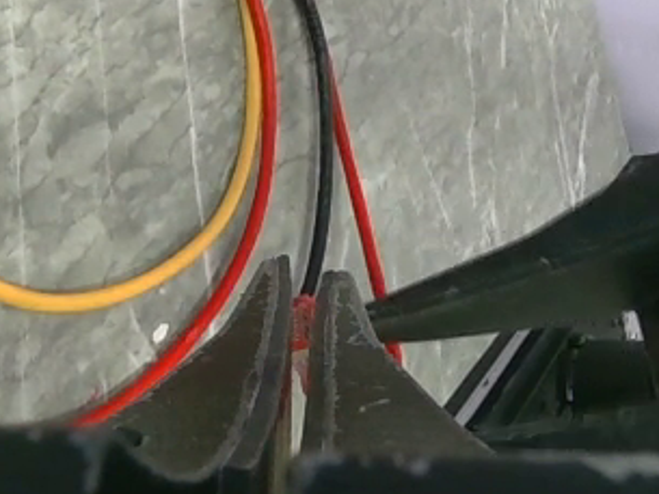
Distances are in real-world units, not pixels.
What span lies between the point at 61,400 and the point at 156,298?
0.051 metres

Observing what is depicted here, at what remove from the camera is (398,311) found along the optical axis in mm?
179

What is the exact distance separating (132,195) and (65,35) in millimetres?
60

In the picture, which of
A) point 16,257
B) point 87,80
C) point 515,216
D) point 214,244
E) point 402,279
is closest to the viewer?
point 16,257

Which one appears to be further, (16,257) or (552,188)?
(552,188)

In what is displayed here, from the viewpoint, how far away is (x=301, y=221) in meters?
0.378

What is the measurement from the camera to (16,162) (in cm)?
27.1

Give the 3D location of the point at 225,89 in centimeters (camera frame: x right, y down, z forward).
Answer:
(-4.3, -6.5, 34.5)

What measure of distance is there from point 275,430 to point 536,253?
0.097 metres

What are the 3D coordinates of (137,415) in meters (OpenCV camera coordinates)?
(-0.019, 0.016, 0.085)

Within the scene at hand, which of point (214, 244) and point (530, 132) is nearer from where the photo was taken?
point (214, 244)

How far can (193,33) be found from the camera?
33.3 cm

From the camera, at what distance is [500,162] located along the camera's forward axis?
0.528 m

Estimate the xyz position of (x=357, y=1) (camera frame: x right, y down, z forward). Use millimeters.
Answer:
(14, -125, 421)

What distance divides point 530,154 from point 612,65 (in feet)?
0.764

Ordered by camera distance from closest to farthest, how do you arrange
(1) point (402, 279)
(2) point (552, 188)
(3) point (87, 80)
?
(3) point (87, 80) < (1) point (402, 279) < (2) point (552, 188)

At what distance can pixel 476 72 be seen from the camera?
0.512 metres

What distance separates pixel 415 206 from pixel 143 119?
0.598ft

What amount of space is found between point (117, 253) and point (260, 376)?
0.216m

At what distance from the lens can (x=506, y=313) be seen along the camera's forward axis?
0.185 m

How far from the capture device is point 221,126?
343mm

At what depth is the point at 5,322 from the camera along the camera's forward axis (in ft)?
0.877

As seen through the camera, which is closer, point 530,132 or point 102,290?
point 102,290
